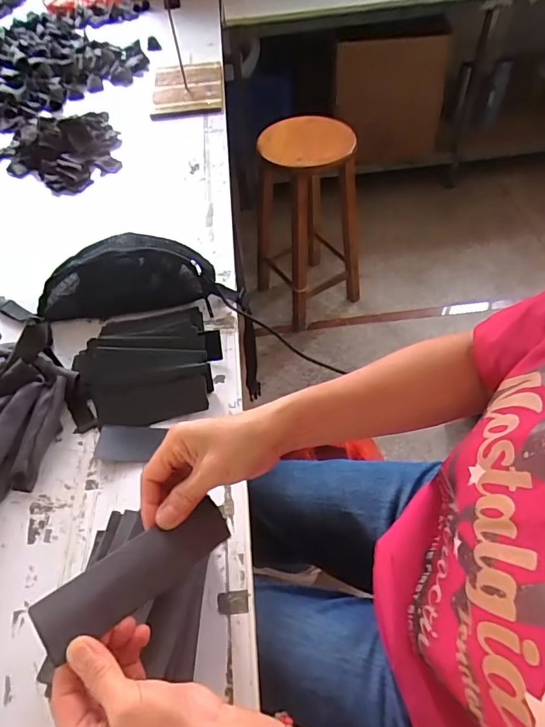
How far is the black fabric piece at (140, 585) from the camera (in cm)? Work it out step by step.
Edge pixels: (39, 639), (222, 514)
Actual size ≈ 17.0 cm
Size in the image = √((222 - 39)² + (639 - 514)²) = 222 px
Focal length ≈ 470 px
Depth = focal length × actual size / size in the image = 470 × 17.0 / 222 = 36.0 cm
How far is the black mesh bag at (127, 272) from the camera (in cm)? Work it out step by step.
Edge pixels: (37, 309), (240, 291)
Actual size ≈ 33.0 cm
Size in the image = √((240 - 37)² + (309 - 291)²) = 204 px
Depth = focal length × actual size / size in the image = 470 × 33.0 / 204 = 76.0 cm
